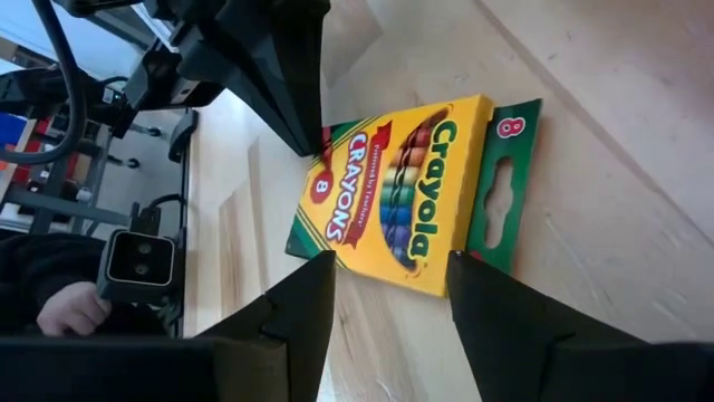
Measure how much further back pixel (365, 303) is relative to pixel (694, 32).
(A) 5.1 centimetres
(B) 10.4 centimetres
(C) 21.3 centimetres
A
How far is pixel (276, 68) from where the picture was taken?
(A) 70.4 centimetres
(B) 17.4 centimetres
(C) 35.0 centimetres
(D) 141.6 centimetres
B
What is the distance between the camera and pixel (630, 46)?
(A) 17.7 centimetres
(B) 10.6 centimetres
B
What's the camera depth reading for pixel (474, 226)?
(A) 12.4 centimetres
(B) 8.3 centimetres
A
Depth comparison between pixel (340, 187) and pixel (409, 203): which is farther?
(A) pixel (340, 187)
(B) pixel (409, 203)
A
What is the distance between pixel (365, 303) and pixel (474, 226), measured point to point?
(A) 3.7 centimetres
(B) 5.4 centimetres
B
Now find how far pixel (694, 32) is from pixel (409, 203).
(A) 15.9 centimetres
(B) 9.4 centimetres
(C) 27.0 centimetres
B
